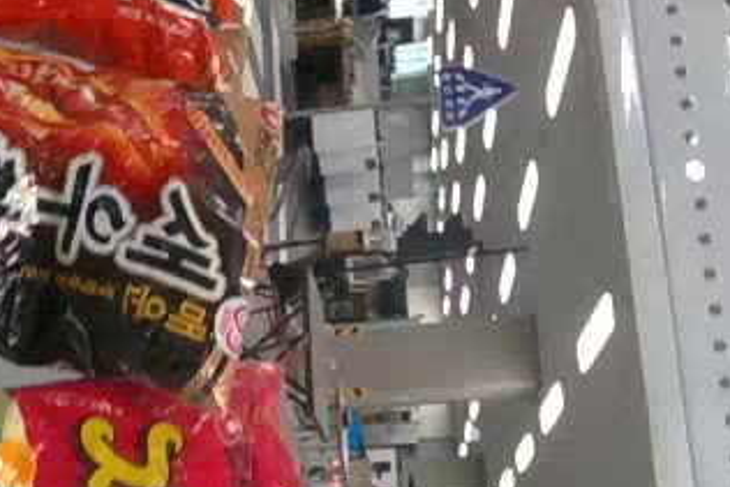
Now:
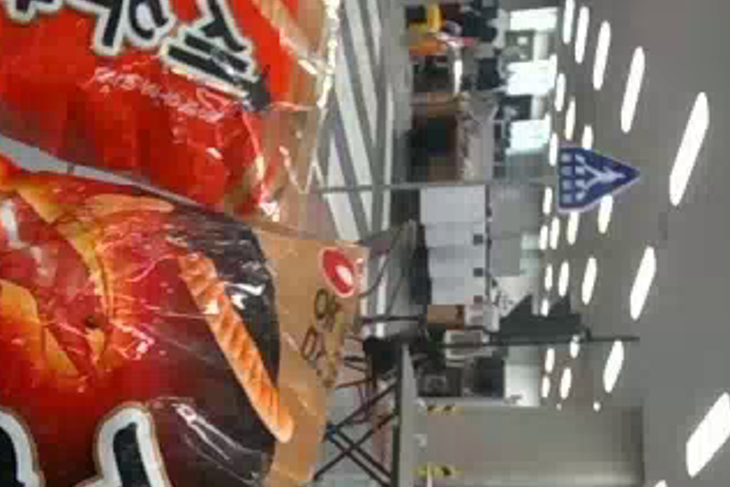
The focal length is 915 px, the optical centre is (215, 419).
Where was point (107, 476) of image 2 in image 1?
[168, 214]
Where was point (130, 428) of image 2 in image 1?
[177, 190]
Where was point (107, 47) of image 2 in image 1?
out of view
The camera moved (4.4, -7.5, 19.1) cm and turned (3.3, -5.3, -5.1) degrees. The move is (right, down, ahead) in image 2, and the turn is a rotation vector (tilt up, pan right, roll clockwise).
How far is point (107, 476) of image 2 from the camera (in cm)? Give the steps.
Same point in image 1: (168, 214)
Lens distortion: small
With the camera's turn undone = (168, 214) rotated by (-3.3, 5.3, 5.1) degrees = (269, 269)
Parallax in y = 269 − 476 = -207 px
Pixels from centre = 269 − 419 = -150 px
Depth = (focal length × move down − pixels from centre × move ahead) ÷ parallax = (915 × (-7.5) − (-150) × 19.1) ÷ (-207) = (-6862.5 − (-2865)) ÷ (-207) = -3997.5 ÷ (-207) = 19.3 cm
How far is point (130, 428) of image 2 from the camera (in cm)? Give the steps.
Same point in image 1: (177, 190)
Lens distortion: small
With the camera's turn undone = (177, 190) rotated by (-3.3, 5.3, 5.1) degrees = (280, 246)
Parallax in y = 246 − 428 = -182 px
Pixels from centre = 246 − 419 = -173 px
Depth = (focal length × move down − pixels from centre × move ahead) ÷ parallax = (915 × (-7.5) − (-173) × 19.1) ÷ (-182) = (-6862.5 − (-3304.3)) ÷ (-182) = -3558.2 ÷ (-182) = 19.6 cm
